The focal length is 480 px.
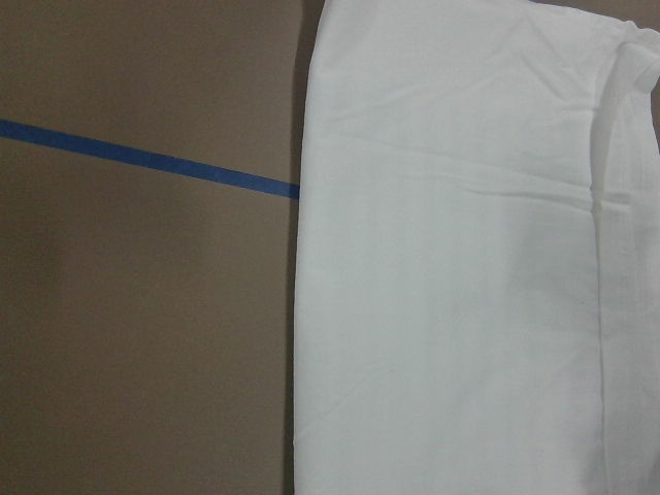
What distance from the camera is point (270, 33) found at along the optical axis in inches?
12.87

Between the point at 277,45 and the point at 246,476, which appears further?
the point at 277,45

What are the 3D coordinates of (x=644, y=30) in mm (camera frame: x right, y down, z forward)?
(288, -202, 437)

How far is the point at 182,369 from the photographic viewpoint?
0.28 m

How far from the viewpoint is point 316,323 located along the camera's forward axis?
0.31 m

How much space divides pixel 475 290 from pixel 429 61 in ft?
0.57

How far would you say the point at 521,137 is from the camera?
0.38m

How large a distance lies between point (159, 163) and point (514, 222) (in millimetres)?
262

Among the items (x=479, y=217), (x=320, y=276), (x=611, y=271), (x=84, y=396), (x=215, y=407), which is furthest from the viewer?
(x=611, y=271)

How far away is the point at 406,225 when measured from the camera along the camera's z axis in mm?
342

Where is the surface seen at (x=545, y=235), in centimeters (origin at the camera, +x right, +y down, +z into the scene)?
(17.0, -1.2, 38.1)

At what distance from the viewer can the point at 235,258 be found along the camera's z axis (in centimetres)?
30.2

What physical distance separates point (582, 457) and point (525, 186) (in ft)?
0.70

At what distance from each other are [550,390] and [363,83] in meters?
0.27

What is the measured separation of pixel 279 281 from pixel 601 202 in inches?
11.19

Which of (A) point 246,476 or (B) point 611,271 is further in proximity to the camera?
(B) point 611,271

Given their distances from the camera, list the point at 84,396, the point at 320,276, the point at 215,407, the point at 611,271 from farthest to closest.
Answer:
the point at 611,271
the point at 320,276
the point at 215,407
the point at 84,396

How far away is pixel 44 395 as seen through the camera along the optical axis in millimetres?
260

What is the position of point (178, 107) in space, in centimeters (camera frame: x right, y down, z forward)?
(-9.5, -8.9, 30.1)

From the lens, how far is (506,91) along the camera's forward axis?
0.38 m

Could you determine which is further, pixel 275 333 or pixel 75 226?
pixel 275 333

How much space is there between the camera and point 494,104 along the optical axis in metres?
0.38

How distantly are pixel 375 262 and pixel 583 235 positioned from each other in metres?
0.19
